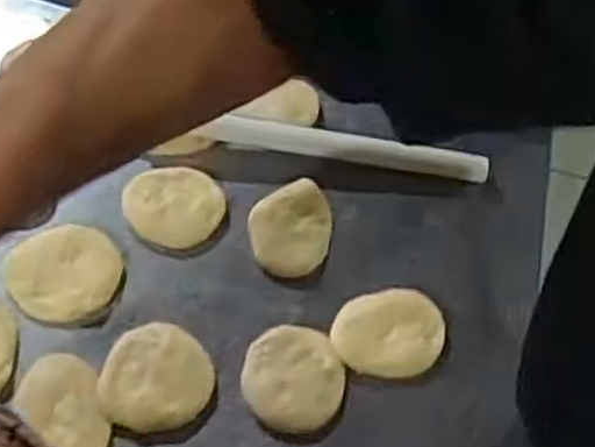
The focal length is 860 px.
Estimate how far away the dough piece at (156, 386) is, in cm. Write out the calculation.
Opposite edges: (98, 379), (216, 378)
Actual span ≈ 8.1 cm
Span in pixels = √((216 - 98)² + (379 - 378)²) = 118 px
Distance = focal length × actual span / span in pixels = 860 × 8.1 / 118 = 59.0 cm
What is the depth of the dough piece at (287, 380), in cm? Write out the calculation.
Opposite edges: (293, 325), (293, 436)
Actual span ≈ 7.7 cm
Span in pixels = 436 - 325 = 111 px
Distance = focal length × actual span / span in pixels = 860 × 7.7 / 111 = 59.7 cm
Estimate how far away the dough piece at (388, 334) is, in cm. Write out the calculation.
Opposite edges: (329, 334), (447, 334)
Actual span ≈ 8.5 cm
Span in pixels = 447 - 329 = 118 px
Distance = focal length × actual span / span in pixels = 860 × 8.5 / 118 = 61.9 cm
